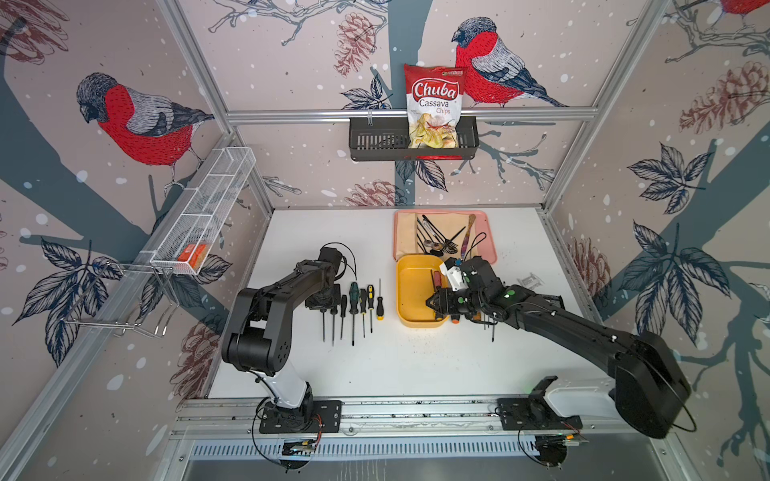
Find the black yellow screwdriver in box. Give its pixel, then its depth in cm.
(363, 310), 92.9 cm
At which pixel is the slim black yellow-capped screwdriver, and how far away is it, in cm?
(380, 317), 90.6 cm
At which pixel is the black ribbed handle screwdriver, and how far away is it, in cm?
(343, 314), 92.4 cm
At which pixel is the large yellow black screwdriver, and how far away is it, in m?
(371, 304), 0.943 m
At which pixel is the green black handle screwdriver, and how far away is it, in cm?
(353, 311), 91.8 cm
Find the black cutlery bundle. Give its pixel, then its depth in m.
(433, 243), 1.098 m
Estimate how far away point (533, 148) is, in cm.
110.4
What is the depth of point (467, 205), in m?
1.268
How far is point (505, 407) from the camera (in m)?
0.754
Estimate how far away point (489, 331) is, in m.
0.894
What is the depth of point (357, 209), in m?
1.262
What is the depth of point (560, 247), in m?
1.136
